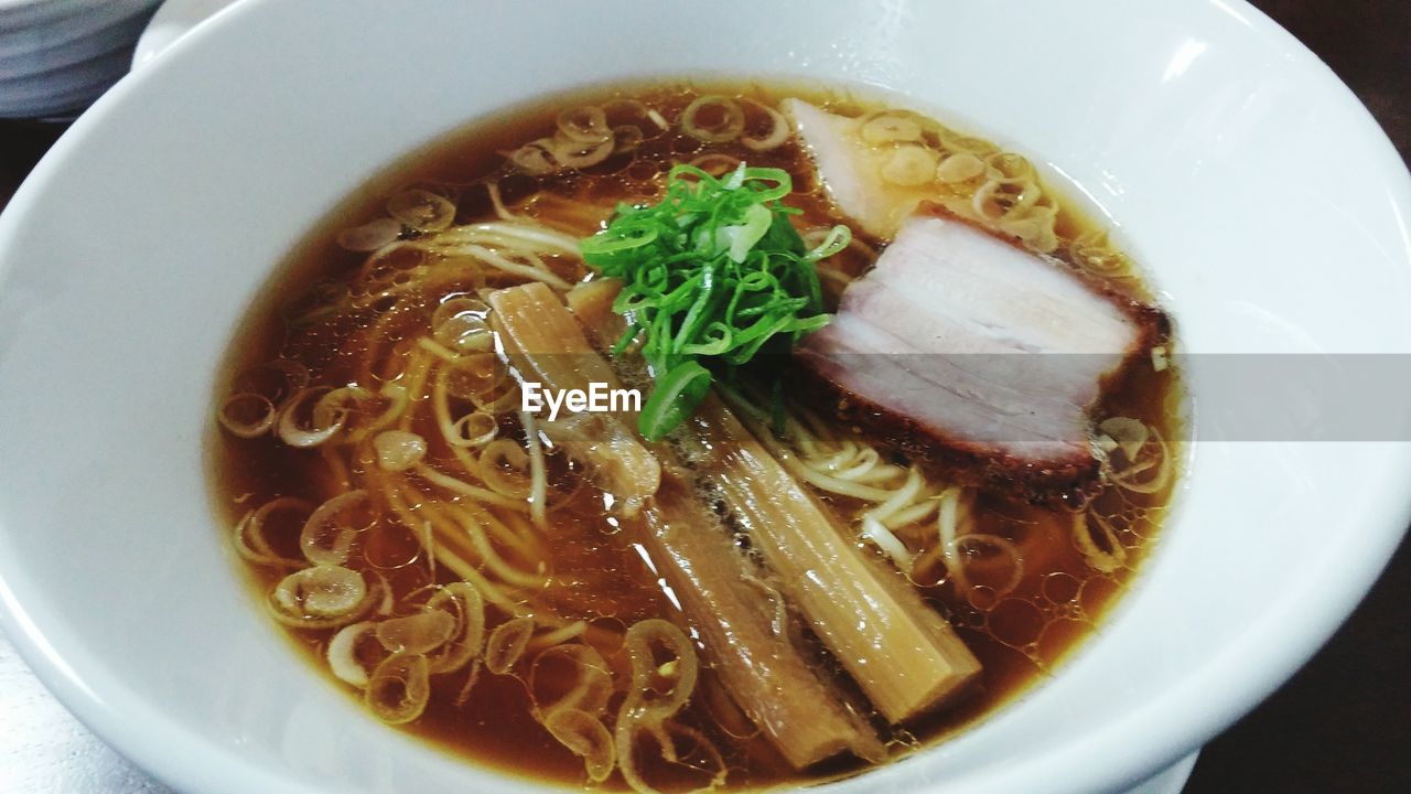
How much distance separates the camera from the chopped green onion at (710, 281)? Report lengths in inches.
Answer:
8.7
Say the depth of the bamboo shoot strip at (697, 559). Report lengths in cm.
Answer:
20.6
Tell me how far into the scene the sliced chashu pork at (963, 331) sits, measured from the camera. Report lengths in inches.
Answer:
9.0
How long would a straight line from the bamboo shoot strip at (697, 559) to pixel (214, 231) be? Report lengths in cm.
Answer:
10.4
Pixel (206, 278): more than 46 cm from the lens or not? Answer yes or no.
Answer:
no
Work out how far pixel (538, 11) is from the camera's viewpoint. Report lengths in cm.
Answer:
26.6
